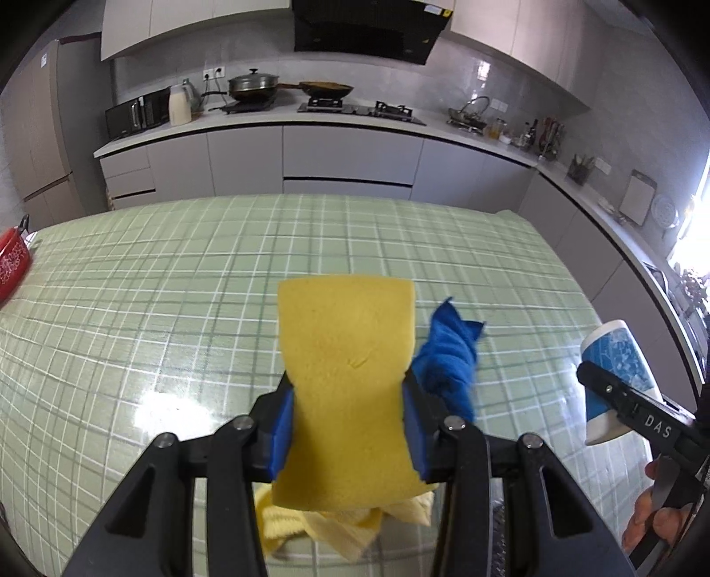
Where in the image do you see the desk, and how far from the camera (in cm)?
(178,284), 27.1 cm

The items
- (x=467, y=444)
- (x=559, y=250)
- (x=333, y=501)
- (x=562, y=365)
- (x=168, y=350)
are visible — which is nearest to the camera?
(x=467, y=444)

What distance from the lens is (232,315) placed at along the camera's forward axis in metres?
0.253

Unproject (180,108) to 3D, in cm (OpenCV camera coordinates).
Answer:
(-93.4, -109.5, 100.9)

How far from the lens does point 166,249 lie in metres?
0.308

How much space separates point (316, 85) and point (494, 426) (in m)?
1.716

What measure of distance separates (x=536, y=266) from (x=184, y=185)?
69.80 inches

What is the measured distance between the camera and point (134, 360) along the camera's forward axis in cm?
20.3

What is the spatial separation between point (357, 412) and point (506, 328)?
256 mm

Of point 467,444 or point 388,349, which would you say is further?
point 388,349

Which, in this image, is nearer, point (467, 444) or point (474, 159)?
point (467, 444)

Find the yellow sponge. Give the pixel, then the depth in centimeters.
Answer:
(351, 382), 10.7 centimeters

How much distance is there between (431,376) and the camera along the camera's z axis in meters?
0.184

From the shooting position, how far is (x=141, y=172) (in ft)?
3.964

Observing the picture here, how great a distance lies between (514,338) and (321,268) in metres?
0.240

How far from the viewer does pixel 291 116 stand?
1.154m

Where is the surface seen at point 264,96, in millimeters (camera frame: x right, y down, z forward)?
(-493, -1244, 1227)

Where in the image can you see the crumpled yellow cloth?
(337, 524)

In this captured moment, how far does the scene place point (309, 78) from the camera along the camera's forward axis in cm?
135.4

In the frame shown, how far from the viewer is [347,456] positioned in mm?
96
